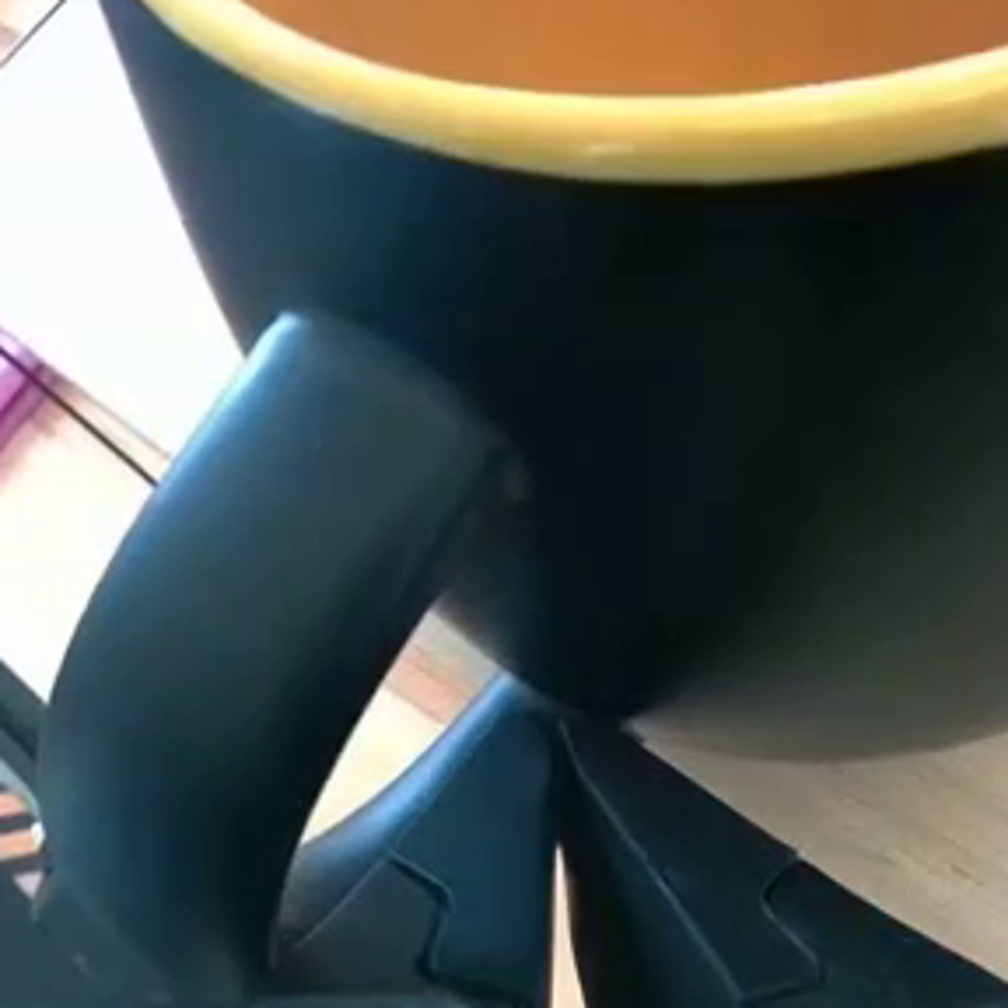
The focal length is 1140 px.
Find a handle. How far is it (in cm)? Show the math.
Position in the image: (264, 593)
Opposite edges: (92, 955), (392, 350)
Size in pixels = sqrt((392 - 92)**2 + (955 - 350)**2) = 675 px
True size ~ 4.2 cm
Depth = focal length * true size / size in pixels = 1140 * 4.2 / 675 = 7.1 cm
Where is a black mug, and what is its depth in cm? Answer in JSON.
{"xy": [834, 397], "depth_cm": 6.5}
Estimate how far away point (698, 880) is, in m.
0.071
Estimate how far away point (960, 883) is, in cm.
13.0
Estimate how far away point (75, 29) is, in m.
0.230
